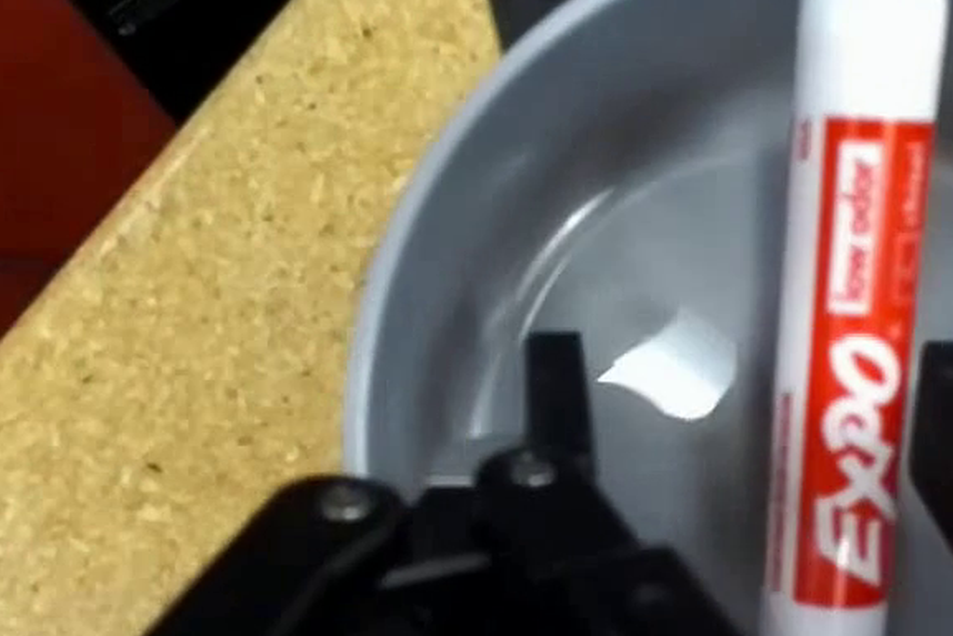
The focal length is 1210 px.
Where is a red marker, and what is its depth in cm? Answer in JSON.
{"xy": [871, 32], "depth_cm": 16.8}
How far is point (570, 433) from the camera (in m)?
0.137
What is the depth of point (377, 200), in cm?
20.4
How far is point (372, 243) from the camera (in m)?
0.202
